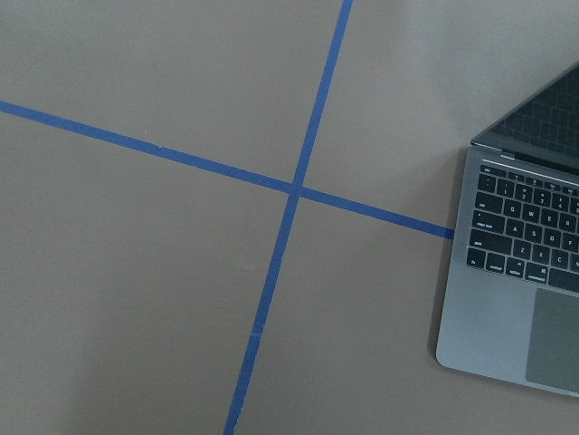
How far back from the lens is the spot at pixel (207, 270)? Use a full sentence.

From where the picture was taken, the spot at pixel (207, 270) is about 0.380 meters away.

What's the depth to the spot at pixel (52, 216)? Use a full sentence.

The spot at pixel (52, 216) has a depth from the camera of 0.377 meters.

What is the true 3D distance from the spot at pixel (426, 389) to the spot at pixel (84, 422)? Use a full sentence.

Going straight from the spot at pixel (426, 389) to the spot at pixel (84, 422) covers 0.297 meters.

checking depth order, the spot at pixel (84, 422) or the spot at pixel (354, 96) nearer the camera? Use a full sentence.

In the comparison between the spot at pixel (84, 422) and the spot at pixel (354, 96), the closer to the camera is the spot at pixel (84, 422).

